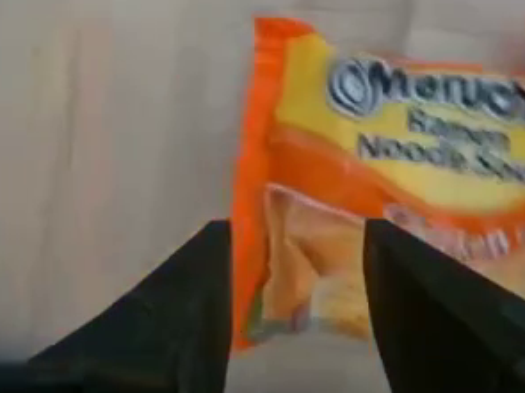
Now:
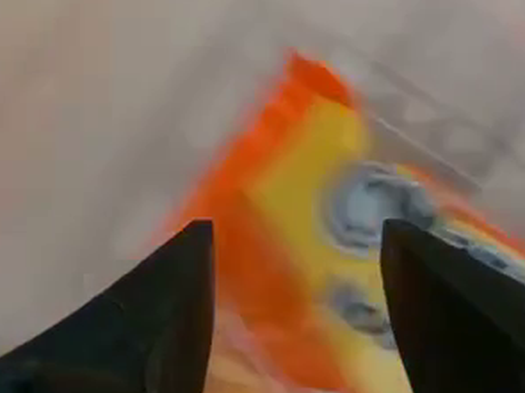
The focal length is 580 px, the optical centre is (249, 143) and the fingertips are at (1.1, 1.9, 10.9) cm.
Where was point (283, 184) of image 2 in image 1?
[293, 101]
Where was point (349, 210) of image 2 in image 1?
[346, 86]
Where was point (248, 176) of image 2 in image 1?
[269, 110]
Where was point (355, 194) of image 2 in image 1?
[345, 76]
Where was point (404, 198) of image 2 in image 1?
[375, 65]
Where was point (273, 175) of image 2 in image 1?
[283, 100]
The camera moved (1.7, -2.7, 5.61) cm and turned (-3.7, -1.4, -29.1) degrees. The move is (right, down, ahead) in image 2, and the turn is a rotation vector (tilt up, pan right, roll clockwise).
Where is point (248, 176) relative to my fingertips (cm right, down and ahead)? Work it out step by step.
Same point in image 1: (269, 110)
Lens distortion: small
Corrected for the turn = (269, 110) rotated by (3.7, 1.4, 29.1) degrees = (306, 91)
Parallax in y = 91 − 176 = -85 px
Pixels from centre = 91 − 143 = -52 px
Depth = (focal length × move down − pixels from centre × move ahead) / parallax = (580 × (-2.7) − (-52) × 5.61) / (-85) = (-1566 − (-291.72)) / (-85) = -1274.28 / (-85) = 15.0 cm
Right of the camera = (x − centre x) × depth / focal length = (248 − 249) × 15.0 / 580 = 0.0 cm
Down from the camera = (y − centre y) × depth / focal length = (176 − 143) × 15.0 / 580 = 0.9 cm
From the fingertips = (right, down, depth) − fingertips = (0.0, 0.9, 15.0) − (1.1, 1.9, 10.9) = (-1.1, -1.0, 4.1) cm
If I closed now, would that point be between the fingertips? no
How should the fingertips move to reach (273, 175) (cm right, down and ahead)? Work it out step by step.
Same point in image 1: (283, 100)
Lens distortion: small
Corrected for the turn = (283, 100) rotated by (3.7, 1.4, 29.1) degrees = (323, 89)
Parallax in y = 89 − 175 = -86 px
Pixels from centre = 89 − 143 = -54 px
Depth = (focal length × move down − pixels from centre × move ahead) / parallax = (580 × (-2.7) − (-54) × 5.61) / (-86) = (-1566 − (-302.94)) / (-86) = -1263.06 / (-86) = 14.7 cm
Right of the camera = (x − centre x) × depth / focal length = (273 − 249) × 14.7 / 580 = 0.6 cm
Down from the camera = (y − centre y) × depth / focal length = (175 − 143) × 14.7 / 580 = 0.8 cm
From the fingertips = (right, down, depth) − fingertips = (0.6, 0.8, 14.7) − (1.1, 1.9, 10.9) = (-0.5, -1.1, 3.8) cm
If I closed now, would that point be between the fingertips? no
